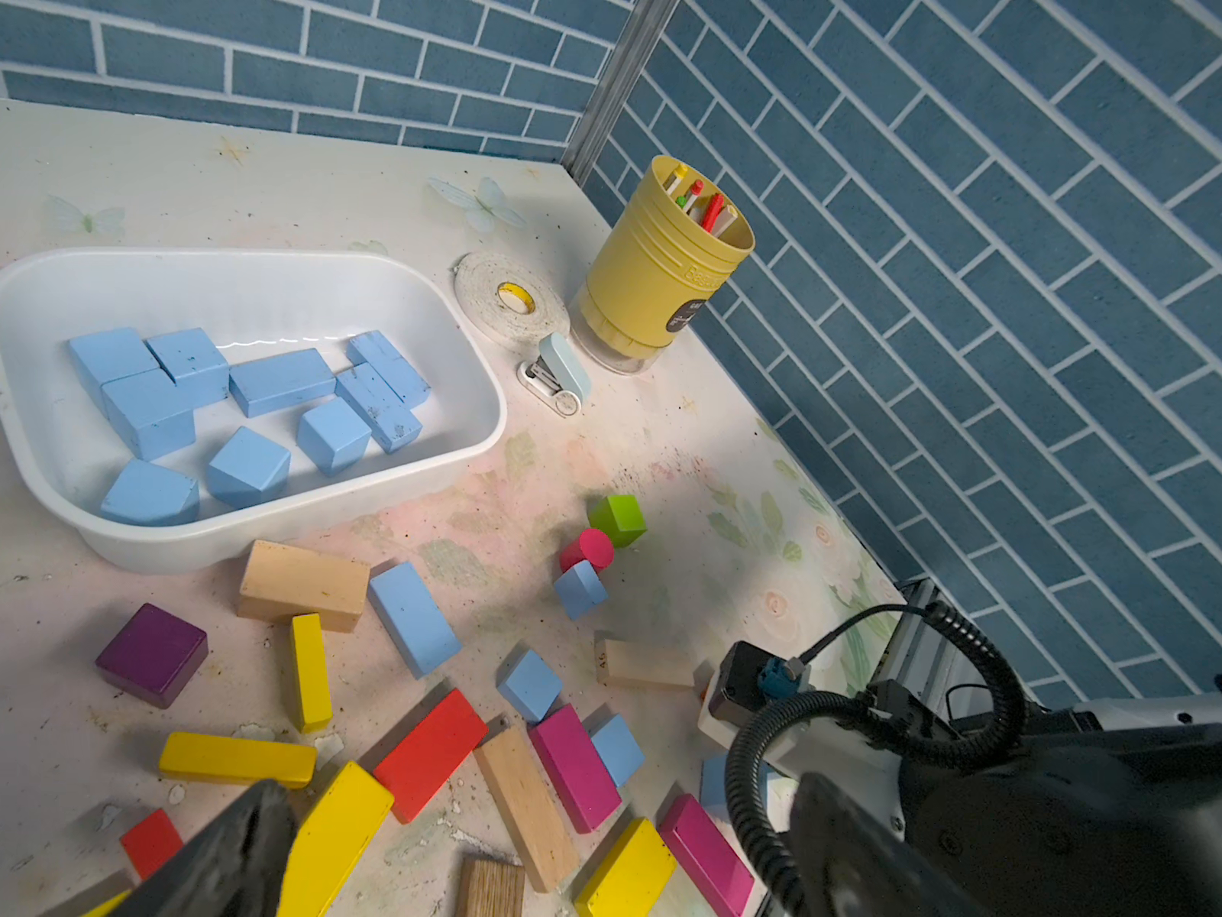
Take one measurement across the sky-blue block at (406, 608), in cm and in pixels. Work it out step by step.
True size ~ 6.0 cm
Edge pixels: (384, 572), (440, 664)
Size in the image = sqrt((440 - 384)**2 + (664 - 572)**2) = 108 px
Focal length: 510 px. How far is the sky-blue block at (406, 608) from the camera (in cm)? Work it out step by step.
Depth = focal length * true size / size in the image = 510 * 6.0 / 108 = 28.3 cm
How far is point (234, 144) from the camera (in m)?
0.45
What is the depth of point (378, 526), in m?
0.33
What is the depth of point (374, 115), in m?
0.56
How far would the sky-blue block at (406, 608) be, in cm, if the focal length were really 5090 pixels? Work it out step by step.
Depth = focal length * true size / size in the image = 5090 * 6.0 / 108 = 282.8 cm
